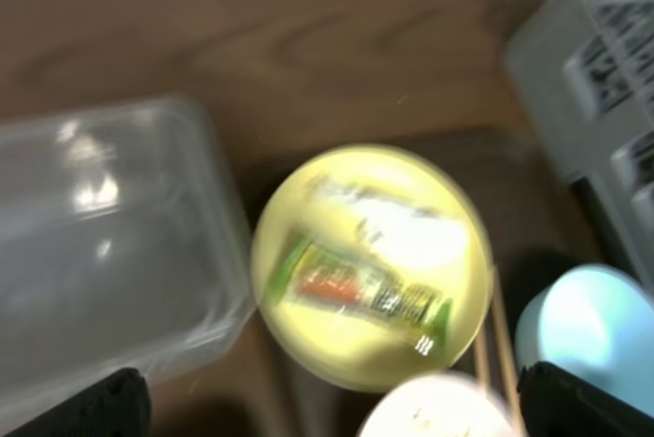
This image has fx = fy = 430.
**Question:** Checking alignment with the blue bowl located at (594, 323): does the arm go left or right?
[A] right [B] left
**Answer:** A

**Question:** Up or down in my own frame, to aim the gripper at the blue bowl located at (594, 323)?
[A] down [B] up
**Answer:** A

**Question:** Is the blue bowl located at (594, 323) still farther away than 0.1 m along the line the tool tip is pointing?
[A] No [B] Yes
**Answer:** B

